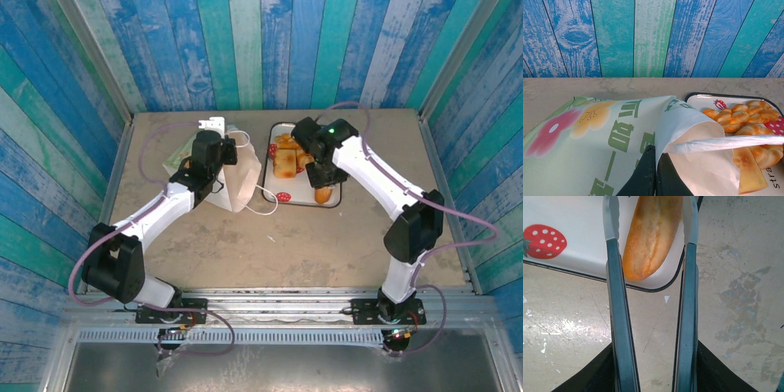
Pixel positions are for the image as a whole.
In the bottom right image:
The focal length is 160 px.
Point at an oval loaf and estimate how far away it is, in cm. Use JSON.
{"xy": [649, 237], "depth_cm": 18.1}
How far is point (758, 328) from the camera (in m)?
0.34
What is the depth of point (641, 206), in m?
0.18
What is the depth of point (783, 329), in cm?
35.8
